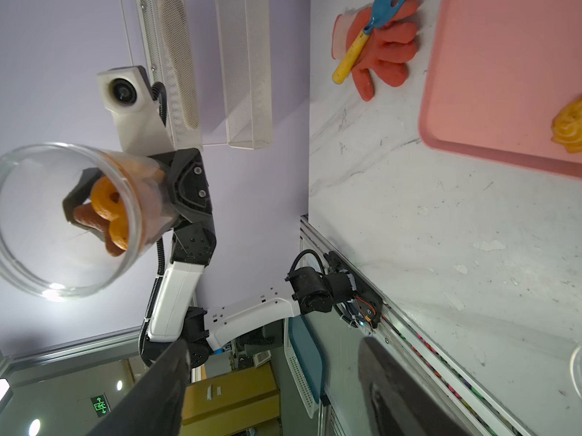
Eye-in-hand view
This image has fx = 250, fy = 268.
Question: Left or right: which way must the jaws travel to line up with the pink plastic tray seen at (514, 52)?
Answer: Right.

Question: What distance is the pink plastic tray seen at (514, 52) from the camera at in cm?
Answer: 23.5 cm.

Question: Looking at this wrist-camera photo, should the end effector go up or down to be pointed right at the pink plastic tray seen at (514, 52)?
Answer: Up.

